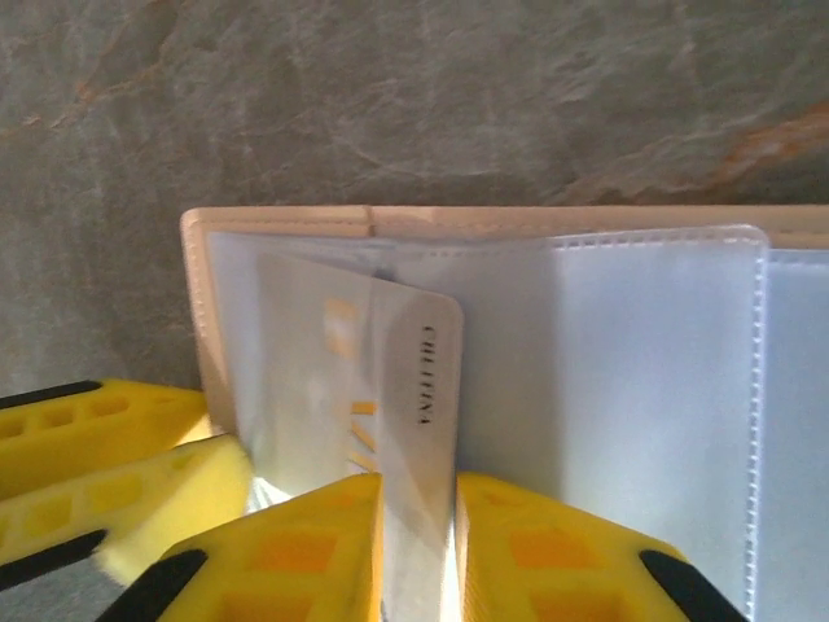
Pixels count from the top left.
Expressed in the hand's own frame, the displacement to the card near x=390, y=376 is 0.2 inches to the left, 0.7 inches up and 0.5 inches forward.
